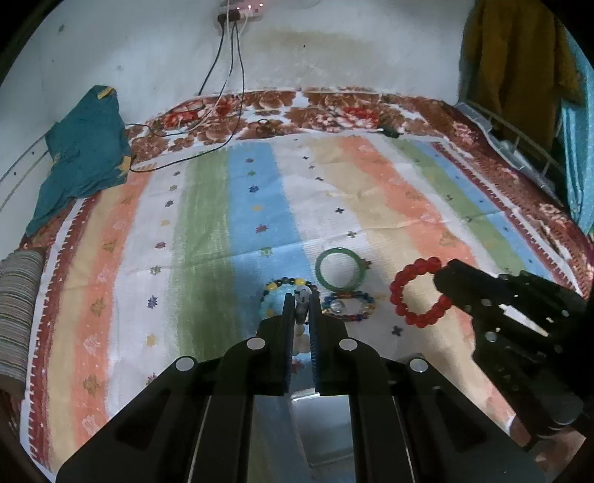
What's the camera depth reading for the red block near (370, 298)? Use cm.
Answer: I don't see any red block in this image.
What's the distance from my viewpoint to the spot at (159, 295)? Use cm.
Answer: Its depth is about 28.7 cm.
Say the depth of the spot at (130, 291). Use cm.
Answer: About 28.4 cm from the camera.
